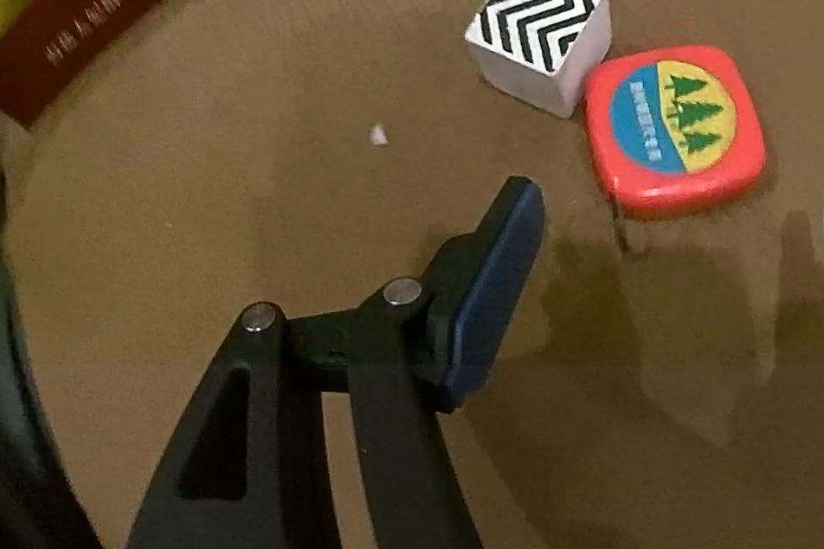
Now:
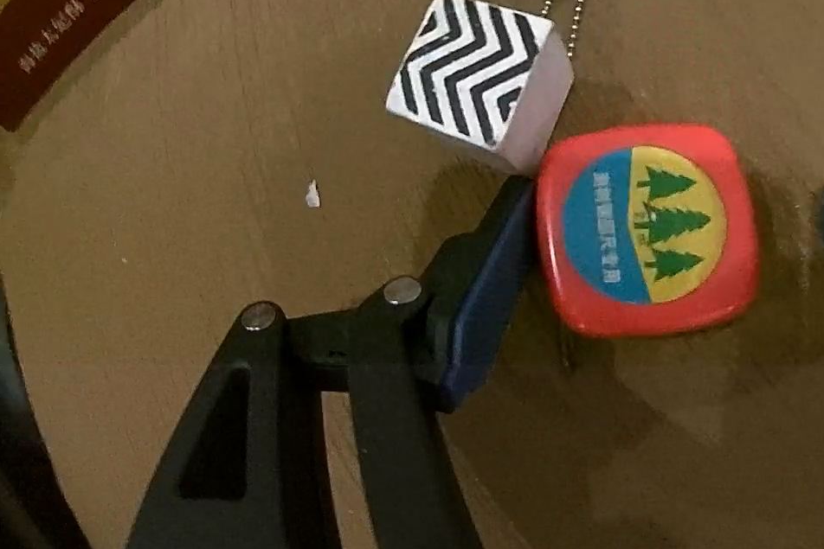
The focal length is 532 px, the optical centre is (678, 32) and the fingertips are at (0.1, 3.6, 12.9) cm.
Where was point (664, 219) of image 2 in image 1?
[688, 110]
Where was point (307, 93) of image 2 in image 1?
[366, 58]
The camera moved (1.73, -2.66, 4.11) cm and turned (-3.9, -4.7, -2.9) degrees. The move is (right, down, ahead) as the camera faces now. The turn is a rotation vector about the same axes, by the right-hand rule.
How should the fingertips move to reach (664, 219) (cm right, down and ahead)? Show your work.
In image 1: (688, 110)
Lens distortion: small
Corrected for the turn = (688, 110) rotated by (3.9, 4.7, 2.9) degrees = (729, 75)
Disparity in y = 75 - 219 = -144 px
Pixels from centre = 75 - 32 = 43 px
Depth = (focal length × move down - pixels from centre × move ahead) / disparity = (532 × (-2.66) - 43 × 4.11) / (-144) = (-1415.12 - 176.73) / (-144) = -1591.85 / (-144) = 11.1 cm
Right of the camera ≈ -0.3 cm
Down from the camera ≈ 4.1 cm
From the fingertips = (right, down, depth) - fingertips = (-0.3, 4.1, 11.1) - (0.1, 3.6, 12.9) = (-0.4, 0.5, -1.8) cm
Would closing now pinch that exact spot? yes
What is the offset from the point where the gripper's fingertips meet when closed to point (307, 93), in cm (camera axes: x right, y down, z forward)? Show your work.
In image 1: (366, 58)
Lens distortion: too large to triangulate
Estimated depth ≈ 13.6 cm
Right of the camera ≈ -11.6 cm
Down from the camera ≈ 1.9 cm
From the fingertips = (right, down, depth) - fingertips = (-11.6, 1.9, 13.6) - (0.1, 3.6, 12.9) = (-11.7, -1.7, 0.7) cm
Would closing now pinch that exact spot? no
